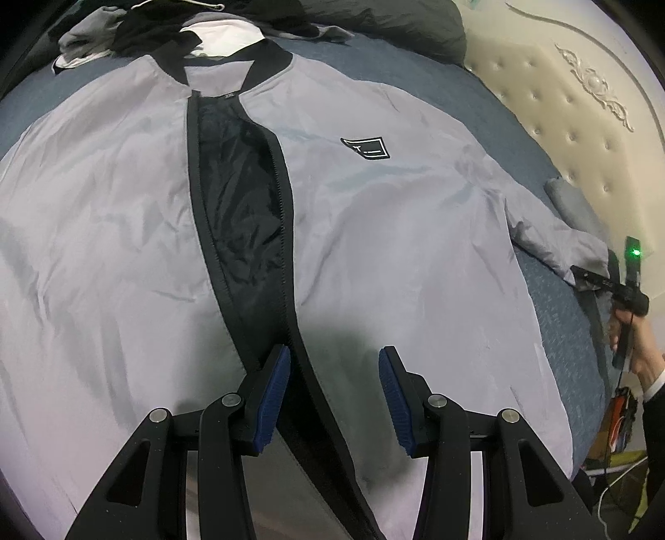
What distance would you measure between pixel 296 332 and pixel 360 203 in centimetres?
10.1

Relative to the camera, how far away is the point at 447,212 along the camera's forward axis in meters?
0.202

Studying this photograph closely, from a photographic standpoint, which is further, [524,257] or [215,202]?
[524,257]

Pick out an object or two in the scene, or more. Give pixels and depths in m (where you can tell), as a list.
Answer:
- blue bed (552, 299): 0.268 m
- headboard (552, 96)

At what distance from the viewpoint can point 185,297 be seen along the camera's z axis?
114mm

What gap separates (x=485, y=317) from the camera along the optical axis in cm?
18.3

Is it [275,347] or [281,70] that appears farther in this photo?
[281,70]

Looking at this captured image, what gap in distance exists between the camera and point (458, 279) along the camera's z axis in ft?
0.604

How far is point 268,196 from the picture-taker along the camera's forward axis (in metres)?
0.163

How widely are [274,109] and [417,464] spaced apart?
0.308 m

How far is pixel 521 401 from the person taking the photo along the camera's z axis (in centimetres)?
16.3

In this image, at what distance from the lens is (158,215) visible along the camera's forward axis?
122 millimetres

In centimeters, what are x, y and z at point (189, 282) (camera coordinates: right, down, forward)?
(-7.4, 0.0, 11.8)

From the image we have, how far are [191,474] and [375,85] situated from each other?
0.420 metres

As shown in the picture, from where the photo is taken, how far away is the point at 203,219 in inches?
5.44

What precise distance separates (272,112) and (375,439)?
0.268 meters

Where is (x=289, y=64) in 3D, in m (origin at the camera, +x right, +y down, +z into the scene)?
(-0.053, -0.264, 0.223)

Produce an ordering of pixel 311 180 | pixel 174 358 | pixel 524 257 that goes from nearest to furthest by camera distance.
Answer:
pixel 174 358, pixel 311 180, pixel 524 257
